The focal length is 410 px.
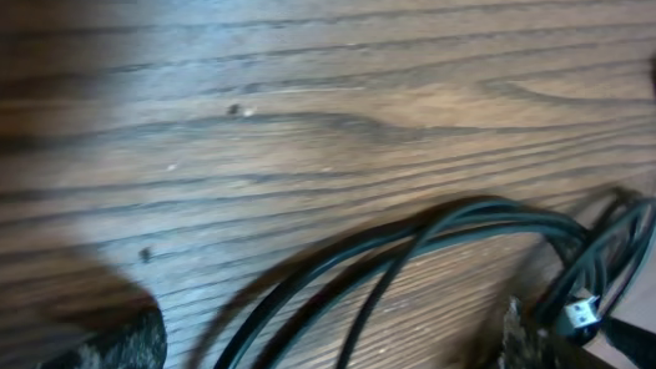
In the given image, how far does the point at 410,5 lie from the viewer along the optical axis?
0.098 metres

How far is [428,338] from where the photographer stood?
0.532ft

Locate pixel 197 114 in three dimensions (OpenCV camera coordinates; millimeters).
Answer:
(-26, -14, 82)

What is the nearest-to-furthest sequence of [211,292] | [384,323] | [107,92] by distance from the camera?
[107,92]
[211,292]
[384,323]

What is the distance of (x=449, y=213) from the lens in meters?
0.134

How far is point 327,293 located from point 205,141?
0.061m

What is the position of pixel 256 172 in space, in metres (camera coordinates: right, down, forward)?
(-0.016, -0.003, 0.094)

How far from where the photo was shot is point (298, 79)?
0.091 m

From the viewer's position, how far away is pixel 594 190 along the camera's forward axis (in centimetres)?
18.8

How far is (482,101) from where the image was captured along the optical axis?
0.124m

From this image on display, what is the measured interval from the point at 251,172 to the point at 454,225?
0.257 ft

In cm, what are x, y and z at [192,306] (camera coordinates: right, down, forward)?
(-3.3, 3.0, 9.9)

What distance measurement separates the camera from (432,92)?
11.2 centimetres

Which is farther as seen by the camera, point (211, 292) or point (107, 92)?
point (211, 292)

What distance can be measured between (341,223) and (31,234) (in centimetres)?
7.0

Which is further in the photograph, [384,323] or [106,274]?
[384,323]

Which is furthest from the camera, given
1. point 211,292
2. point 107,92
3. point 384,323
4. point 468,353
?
point 468,353

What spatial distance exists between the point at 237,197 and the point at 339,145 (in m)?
0.029

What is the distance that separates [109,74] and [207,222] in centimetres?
3.7

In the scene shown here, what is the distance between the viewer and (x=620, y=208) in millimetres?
212

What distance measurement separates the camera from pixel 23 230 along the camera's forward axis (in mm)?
75

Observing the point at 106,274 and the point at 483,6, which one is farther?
the point at 483,6

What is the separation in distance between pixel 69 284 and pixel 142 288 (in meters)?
0.014
